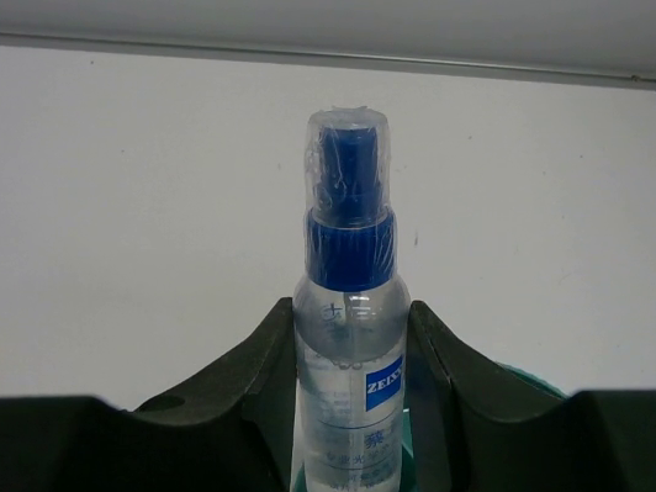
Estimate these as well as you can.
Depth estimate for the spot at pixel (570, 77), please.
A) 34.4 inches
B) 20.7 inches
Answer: B
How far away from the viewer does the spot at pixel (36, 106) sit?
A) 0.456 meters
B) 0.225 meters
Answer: A
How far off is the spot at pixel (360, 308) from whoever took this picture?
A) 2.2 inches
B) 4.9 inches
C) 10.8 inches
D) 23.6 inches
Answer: B
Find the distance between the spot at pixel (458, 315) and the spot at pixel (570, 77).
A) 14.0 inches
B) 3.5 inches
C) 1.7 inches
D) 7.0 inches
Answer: A
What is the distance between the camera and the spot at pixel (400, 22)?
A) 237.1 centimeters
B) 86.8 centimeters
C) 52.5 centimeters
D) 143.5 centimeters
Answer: C
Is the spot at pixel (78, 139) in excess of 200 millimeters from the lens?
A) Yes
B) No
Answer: A
